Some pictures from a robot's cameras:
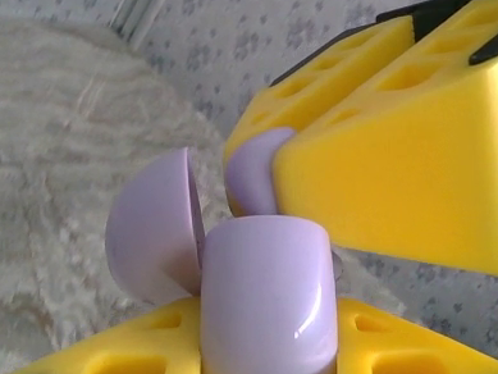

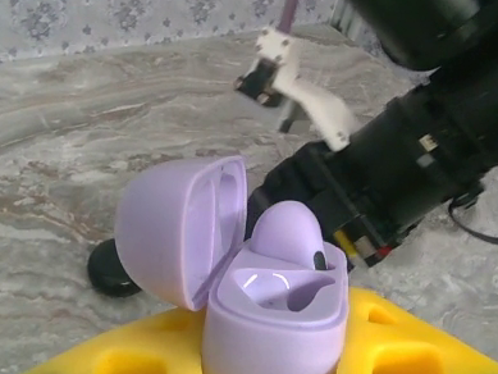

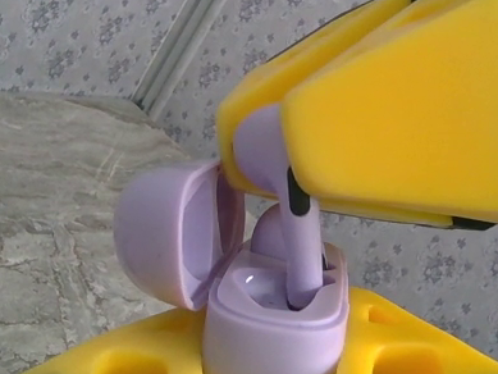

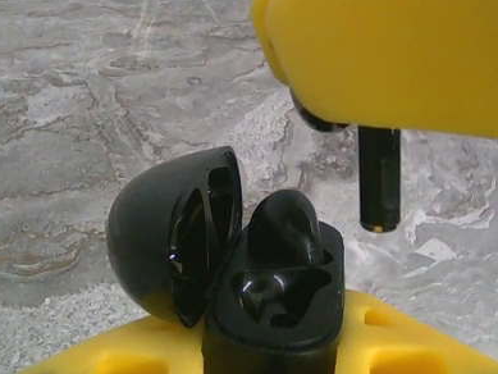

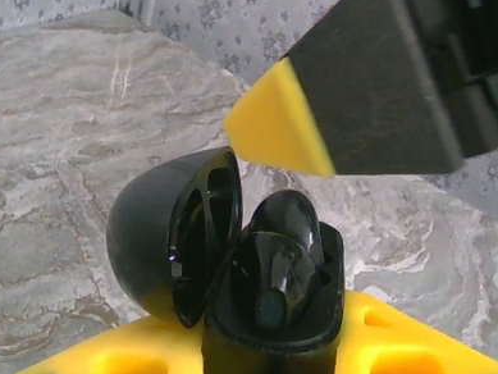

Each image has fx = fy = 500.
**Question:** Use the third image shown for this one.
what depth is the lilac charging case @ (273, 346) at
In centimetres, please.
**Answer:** 6.5cm.

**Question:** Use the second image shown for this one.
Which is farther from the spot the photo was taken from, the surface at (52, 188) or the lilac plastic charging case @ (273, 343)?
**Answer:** The surface at (52, 188).

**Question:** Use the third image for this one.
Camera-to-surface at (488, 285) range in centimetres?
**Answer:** 66.5cm.

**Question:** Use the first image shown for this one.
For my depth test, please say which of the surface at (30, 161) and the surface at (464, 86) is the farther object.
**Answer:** The surface at (30, 161).

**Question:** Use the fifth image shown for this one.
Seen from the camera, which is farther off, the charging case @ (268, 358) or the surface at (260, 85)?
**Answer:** The surface at (260, 85).

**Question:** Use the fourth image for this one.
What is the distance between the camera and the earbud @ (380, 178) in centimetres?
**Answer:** 7.2cm.

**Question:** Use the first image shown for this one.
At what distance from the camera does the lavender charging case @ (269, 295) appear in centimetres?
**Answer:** 6.8cm.

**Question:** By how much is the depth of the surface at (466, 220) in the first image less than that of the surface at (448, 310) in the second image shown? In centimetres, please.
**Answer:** 37.9cm.

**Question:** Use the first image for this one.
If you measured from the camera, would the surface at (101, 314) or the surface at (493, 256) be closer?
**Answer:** The surface at (493, 256).

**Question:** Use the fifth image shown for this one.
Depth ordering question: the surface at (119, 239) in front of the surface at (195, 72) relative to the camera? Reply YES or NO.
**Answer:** YES.

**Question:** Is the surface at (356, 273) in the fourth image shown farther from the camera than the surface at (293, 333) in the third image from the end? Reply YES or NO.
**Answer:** YES.

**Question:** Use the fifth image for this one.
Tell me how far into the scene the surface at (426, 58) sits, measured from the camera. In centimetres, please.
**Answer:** 12.9cm.

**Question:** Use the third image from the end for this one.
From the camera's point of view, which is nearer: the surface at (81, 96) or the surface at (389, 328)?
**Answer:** The surface at (389, 328).

